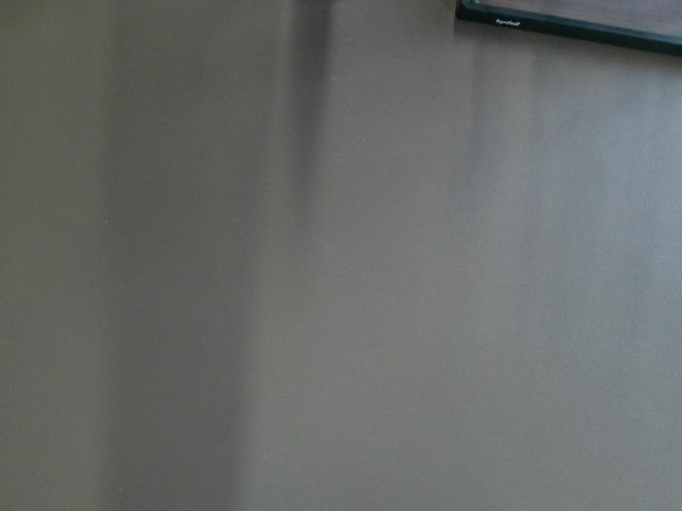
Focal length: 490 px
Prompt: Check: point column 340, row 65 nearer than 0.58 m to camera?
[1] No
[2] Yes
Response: [2]

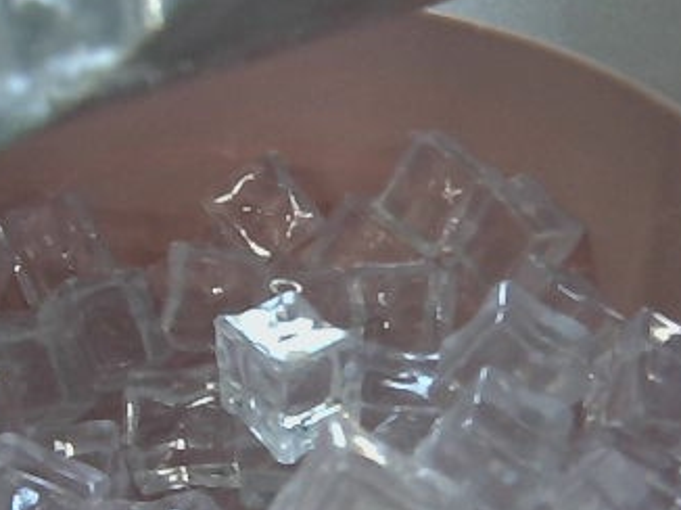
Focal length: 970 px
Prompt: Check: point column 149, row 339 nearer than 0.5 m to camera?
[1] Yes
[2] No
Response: [1]

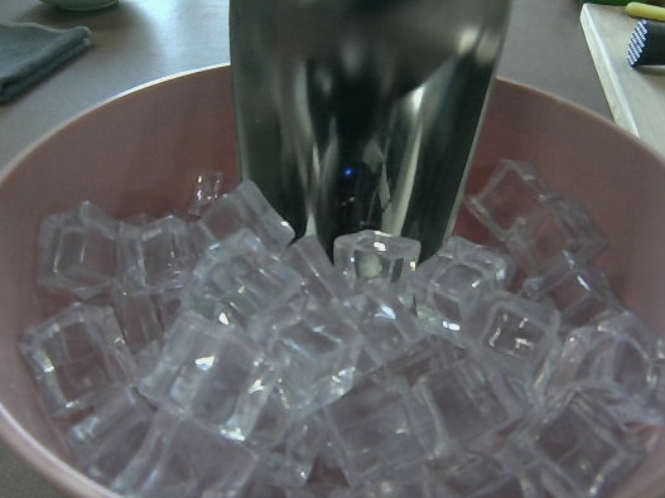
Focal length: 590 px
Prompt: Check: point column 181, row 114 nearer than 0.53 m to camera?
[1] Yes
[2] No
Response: [1]

